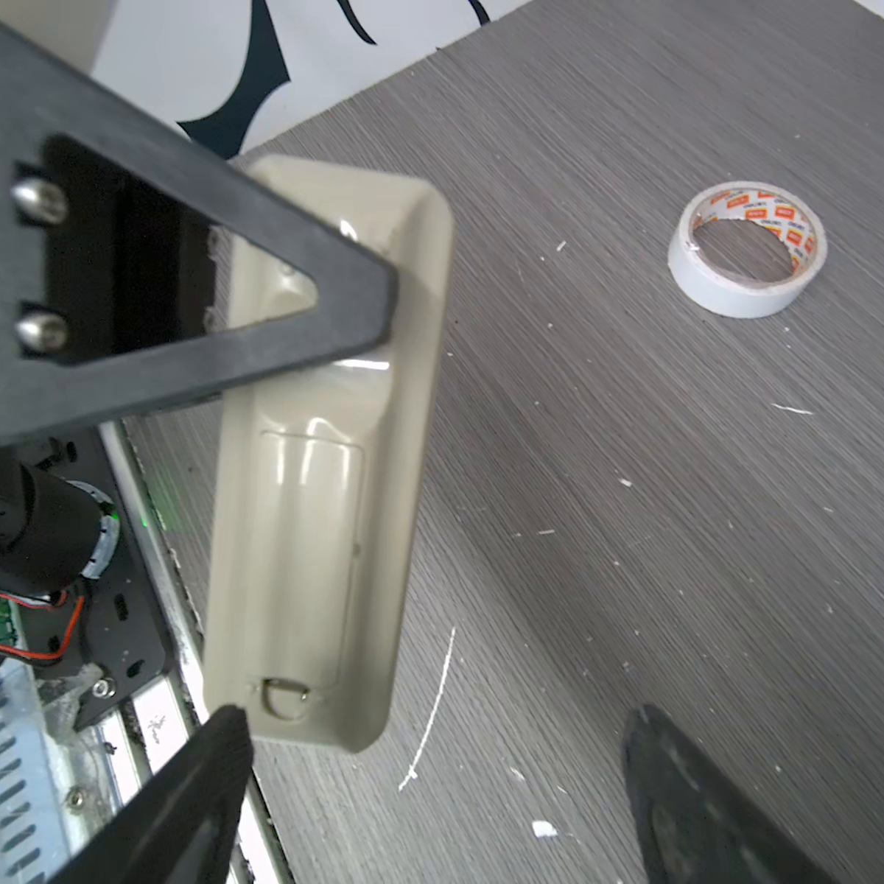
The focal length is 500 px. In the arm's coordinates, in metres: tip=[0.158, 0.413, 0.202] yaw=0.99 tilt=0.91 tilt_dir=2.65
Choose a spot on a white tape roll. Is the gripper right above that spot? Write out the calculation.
White tape roll: at (728, 292)
Where the gripper would land: (474, 707)
Error right in the picture: about 0.176 m
Error up in the picture: about 0.228 m
Picture right, in the arm's axes = (cos(yaw), sin(yaw)) = (cos(0.99), sin(0.99)) = (0.549, 0.836)
Picture up, in the arm's axes = (-sin(yaw), cos(yaw)) = (-0.836, 0.549)
Move = error right * picture right + error up * picture up = 0.176 * (0.549, 0.836) + 0.228 * (-0.836, 0.549) = (-0.094, 0.272) m
New position = tip + move = (0.158, 0.413) + (-0.094, 0.272) = (0.064, 0.685) m
Distance to move = sqrt((-0.094)^2 + 0.272^2) = 0.288 m
Lined up (within 0.02 m)? 0.288 >= 0.02, so no
